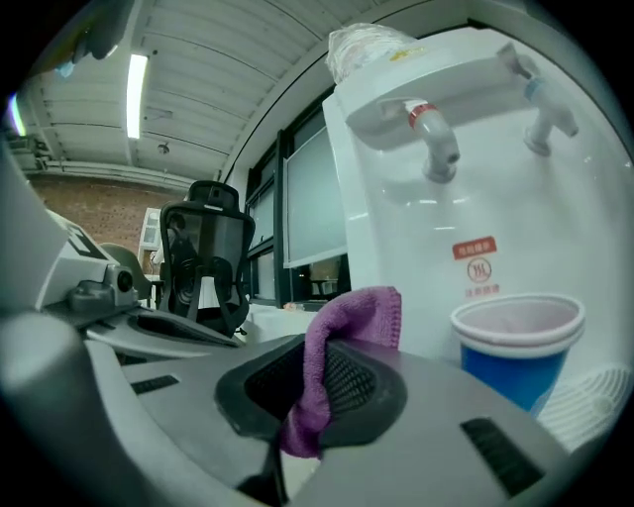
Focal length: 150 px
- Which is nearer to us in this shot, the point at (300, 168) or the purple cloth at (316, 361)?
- Should be the purple cloth at (316, 361).
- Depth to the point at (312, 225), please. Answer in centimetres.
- The point at (312, 225) sits about 115.4 centimetres away.
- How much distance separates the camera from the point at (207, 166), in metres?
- Roughly 2.172 metres from the viewpoint.
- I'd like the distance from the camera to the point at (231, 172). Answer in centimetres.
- It's roughly 218.4 centimetres from the lens.
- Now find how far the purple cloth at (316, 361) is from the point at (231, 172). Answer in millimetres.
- That's roughly 3017 millimetres.
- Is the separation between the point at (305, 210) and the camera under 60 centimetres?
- no
